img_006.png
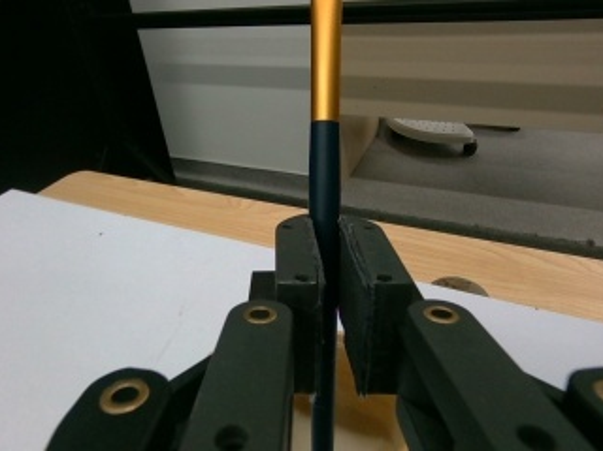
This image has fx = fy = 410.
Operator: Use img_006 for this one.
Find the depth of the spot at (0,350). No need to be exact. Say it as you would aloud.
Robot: Thirty centimetres
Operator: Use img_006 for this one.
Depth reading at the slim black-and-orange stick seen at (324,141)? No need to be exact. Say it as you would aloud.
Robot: Nine centimetres
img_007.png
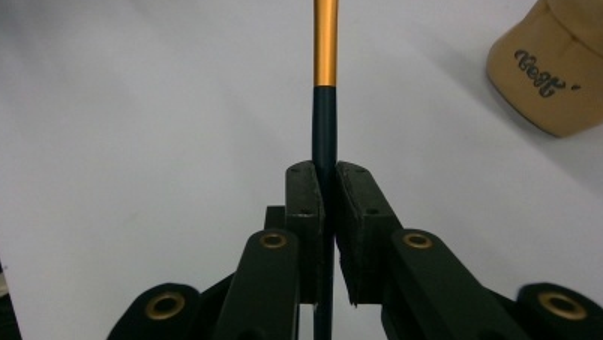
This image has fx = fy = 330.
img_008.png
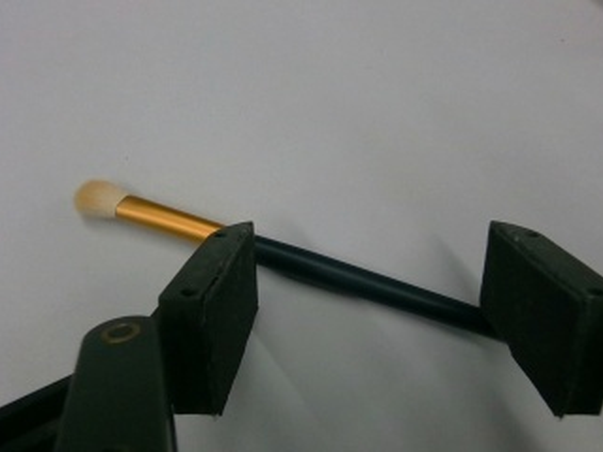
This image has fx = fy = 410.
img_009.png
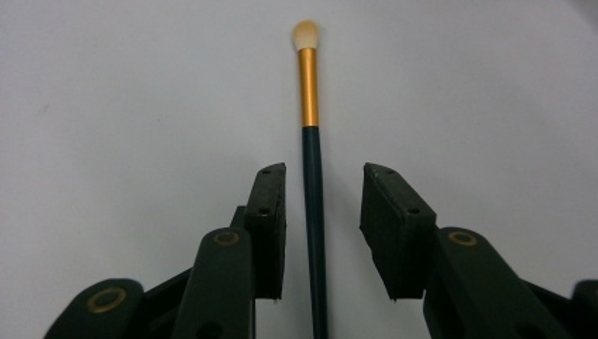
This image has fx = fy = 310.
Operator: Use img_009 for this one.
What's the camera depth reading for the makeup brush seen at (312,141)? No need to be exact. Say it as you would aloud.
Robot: Thirteen centimetres
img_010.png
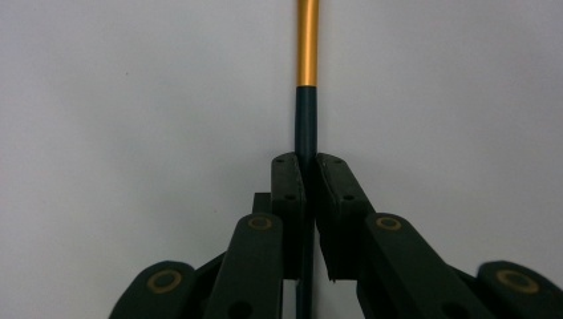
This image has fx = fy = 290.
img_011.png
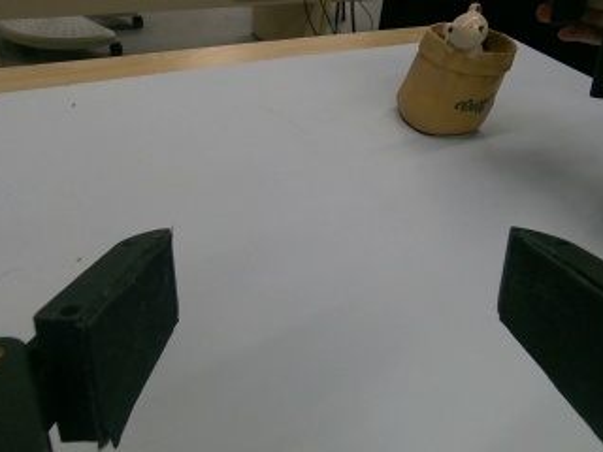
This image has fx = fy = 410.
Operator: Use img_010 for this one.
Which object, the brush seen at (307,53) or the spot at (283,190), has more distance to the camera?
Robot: The brush seen at (307,53)
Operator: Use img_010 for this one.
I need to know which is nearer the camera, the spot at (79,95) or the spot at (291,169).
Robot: The spot at (291,169)
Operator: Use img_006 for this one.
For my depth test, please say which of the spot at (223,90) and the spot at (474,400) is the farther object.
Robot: The spot at (223,90)
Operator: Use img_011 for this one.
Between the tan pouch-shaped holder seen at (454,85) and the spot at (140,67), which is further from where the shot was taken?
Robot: The spot at (140,67)
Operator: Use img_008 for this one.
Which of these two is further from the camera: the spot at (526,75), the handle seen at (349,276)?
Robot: The spot at (526,75)
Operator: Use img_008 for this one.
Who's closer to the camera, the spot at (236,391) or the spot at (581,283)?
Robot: The spot at (581,283)
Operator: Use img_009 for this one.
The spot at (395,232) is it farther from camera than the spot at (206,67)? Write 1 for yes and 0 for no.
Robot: 0
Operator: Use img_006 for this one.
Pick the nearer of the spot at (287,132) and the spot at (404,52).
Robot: The spot at (404,52)
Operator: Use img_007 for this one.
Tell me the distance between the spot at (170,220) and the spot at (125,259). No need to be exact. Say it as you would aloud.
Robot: Three centimetres
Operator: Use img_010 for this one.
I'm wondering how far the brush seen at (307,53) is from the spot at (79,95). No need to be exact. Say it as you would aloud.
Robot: Nine centimetres
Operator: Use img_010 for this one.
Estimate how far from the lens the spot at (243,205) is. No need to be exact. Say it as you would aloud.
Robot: Eleven centimetres
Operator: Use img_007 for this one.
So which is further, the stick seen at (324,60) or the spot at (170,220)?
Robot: The spot at (170,220)
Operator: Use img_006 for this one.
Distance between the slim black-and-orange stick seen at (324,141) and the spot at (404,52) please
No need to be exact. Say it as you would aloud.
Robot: One hundred thirty-one centimetres
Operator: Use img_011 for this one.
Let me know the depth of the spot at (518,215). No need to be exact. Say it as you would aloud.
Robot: Thirty-one centimetres
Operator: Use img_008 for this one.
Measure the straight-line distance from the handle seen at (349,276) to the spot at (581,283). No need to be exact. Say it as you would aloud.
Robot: Five centimetres
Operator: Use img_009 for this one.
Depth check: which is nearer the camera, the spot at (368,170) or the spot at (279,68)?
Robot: The spot at (368,170)
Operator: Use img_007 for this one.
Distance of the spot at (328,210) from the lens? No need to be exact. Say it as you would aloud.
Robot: Nine centimetres
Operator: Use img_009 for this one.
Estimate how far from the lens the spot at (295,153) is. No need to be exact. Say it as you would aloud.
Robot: Thirteen centimetres
